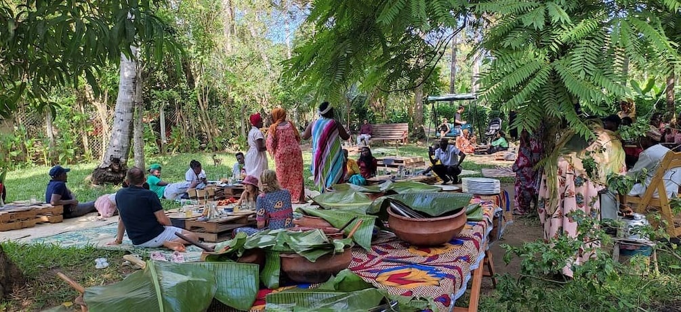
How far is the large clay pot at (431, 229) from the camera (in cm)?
212.1
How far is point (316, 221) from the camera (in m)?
2.32
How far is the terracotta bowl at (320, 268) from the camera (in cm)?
168.8
